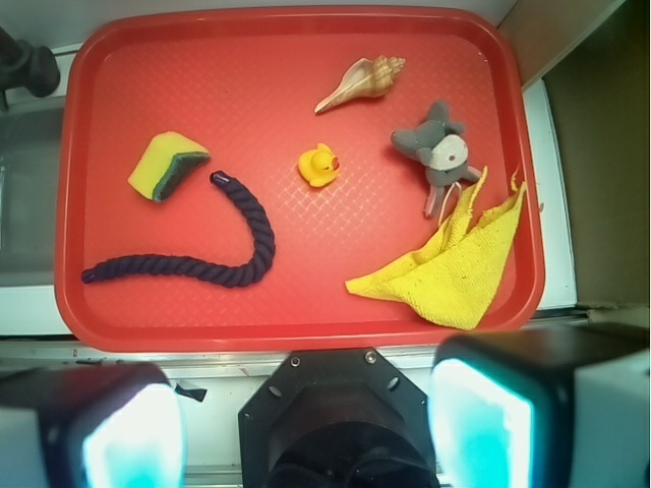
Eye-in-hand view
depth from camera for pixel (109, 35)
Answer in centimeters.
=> Pixel (109, 35) sits about 29.9 cm away.
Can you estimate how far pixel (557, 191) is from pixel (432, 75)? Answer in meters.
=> I get 0.166 m.
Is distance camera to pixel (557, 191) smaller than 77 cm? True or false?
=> True
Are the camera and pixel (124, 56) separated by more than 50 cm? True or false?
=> False
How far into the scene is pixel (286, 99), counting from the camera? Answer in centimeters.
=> The camera is 30.7 cm from pixel (286, 99).
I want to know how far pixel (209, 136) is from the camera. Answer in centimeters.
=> Looks like 30.3 cm.
